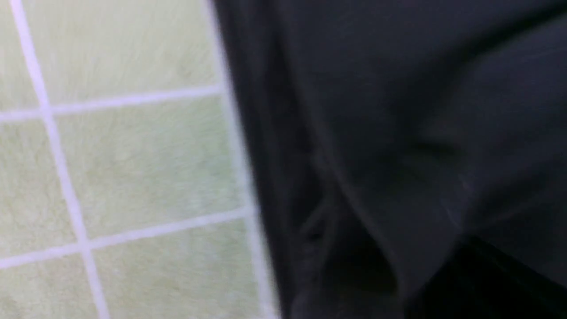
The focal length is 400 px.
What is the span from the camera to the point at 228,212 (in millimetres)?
127

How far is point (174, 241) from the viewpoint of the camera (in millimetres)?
124

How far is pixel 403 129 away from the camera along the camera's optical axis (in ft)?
0.395

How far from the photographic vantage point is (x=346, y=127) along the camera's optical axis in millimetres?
116

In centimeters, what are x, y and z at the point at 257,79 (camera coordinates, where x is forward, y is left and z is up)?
(11.0, 0.8, 2.4)

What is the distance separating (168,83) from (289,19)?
0.127 ft

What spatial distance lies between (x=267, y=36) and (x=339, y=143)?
3.6cm

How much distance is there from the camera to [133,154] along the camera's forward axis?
0.116 metres

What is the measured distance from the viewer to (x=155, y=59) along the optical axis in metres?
0.114

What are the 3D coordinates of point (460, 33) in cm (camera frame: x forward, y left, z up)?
(11.9, -5.2, 3.9)

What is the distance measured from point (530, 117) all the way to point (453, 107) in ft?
0.089

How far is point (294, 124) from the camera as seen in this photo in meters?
0.114

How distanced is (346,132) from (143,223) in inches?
2.60

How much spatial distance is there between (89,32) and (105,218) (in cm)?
5.2

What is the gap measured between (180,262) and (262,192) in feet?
0.114

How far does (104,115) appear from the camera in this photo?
112 millimetres

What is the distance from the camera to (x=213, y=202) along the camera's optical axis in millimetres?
125

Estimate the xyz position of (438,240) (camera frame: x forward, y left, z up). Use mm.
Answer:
(108, -41, -20)
